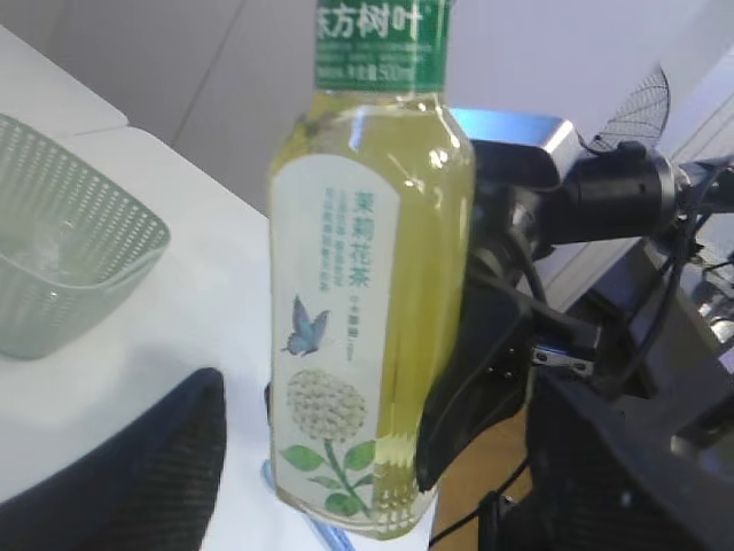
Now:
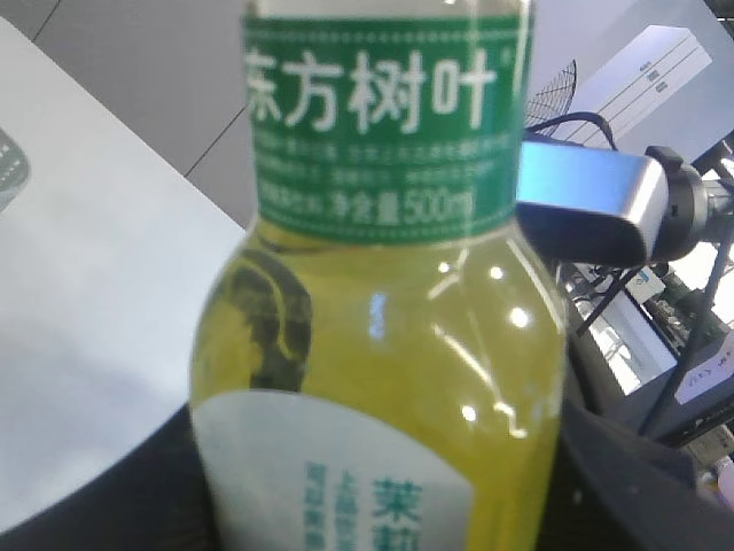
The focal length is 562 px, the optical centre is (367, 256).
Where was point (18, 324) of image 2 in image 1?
[178, 352]
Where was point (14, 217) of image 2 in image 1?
[169, 276]
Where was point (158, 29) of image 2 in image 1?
[266, 117]
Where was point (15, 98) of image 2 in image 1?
[163, 188]
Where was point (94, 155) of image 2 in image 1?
[222, 224]
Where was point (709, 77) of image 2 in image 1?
out of view
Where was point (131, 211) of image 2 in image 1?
[253, 265]
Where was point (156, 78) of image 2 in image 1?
[268, 158]
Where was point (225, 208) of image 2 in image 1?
hidden
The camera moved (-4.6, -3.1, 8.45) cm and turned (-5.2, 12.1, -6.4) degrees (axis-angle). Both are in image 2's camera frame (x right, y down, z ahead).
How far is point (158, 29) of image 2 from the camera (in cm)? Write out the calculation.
Same point in image 1: (266, 117)
Lens distortion: small
With the camera's turn undone = (266, 117) rotated by (5.2, -12.1, 6.4) degrees = (153, 32)
Parallax in x = 153 - 158 = -5 px, too small to triangulate
Estimated depth ≈ 107.2 cm
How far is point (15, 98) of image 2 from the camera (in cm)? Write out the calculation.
Same point in image 1: (163, 188)
Lens distortion: small
With the camera's turn undone = (163, 188) rotated by (5.2, -12.1, 6.4) degrees = (23, 93)
Parallax in x = 23 - 15 = 8 px, too small to triangulate
Estimated depth ≈ 56.5 cm
